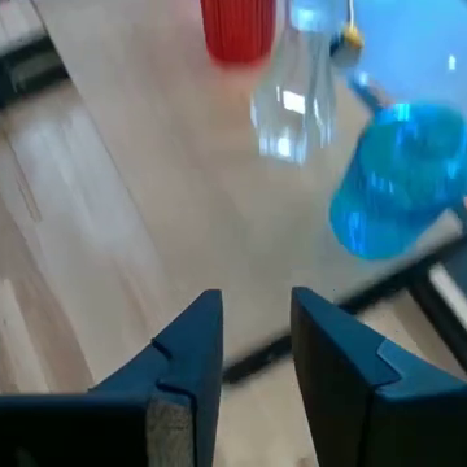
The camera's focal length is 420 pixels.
### If the aim is to nudge the blue vase @ [411, 169] so it ends up further from the red vase @ [239, 20], should the gripper contact the blue vase @ [411, 169] on its left or right side from the camera's perspective?
left

### Counting pixel columns from the left edge, does the blue vase @ [411, 169] sit in a higher-numbered column than the red vase @ [239, 20]?
yes

### Sorting by position in the frame with the highest in the image listed first, which of the red vase @ [239, 20] or the blue vase @ [411, 169] comes first?
the red vase

